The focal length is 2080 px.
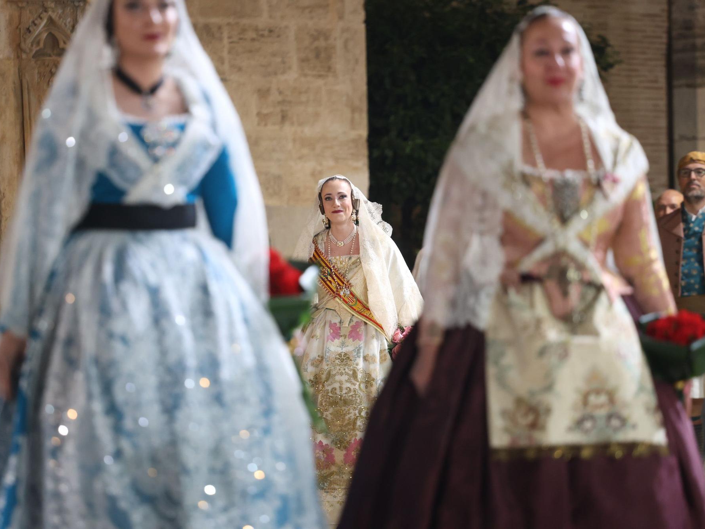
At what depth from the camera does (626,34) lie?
63.9 feet

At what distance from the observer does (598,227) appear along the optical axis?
6.02m

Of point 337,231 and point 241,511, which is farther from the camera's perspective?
point 337,231

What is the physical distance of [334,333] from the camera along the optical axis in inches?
451

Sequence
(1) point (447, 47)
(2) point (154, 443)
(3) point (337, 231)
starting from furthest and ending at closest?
1. (1) point (447, 47)
2. (3) point (337, 231)
3. (2) point (154, 443)

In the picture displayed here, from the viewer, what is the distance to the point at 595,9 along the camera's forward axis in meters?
19.3

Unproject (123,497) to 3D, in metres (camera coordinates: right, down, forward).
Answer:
(-0.60, 0.61, 5.43)

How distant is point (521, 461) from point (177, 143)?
1.34 metres

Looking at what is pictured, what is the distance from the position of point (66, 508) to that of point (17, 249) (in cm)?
80

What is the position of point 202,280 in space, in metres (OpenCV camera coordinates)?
(-0.42, 0.05, 5.89)

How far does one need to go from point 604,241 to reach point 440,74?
11472 mm

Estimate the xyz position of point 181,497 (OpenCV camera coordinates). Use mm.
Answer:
(-447, 611, 5469)

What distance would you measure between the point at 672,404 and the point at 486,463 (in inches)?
26.9

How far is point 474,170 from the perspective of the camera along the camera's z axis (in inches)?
233

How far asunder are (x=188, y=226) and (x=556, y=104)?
1.13m

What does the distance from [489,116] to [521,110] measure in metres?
0.10

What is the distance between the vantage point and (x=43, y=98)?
1209 centimetres

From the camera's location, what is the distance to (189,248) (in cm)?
597

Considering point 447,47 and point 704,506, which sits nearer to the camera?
point 704,506

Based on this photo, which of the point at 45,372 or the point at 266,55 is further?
the point at 266,55

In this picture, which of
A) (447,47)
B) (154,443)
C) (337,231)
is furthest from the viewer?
(447,47)

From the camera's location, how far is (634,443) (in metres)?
5.81

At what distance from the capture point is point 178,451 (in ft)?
18.0
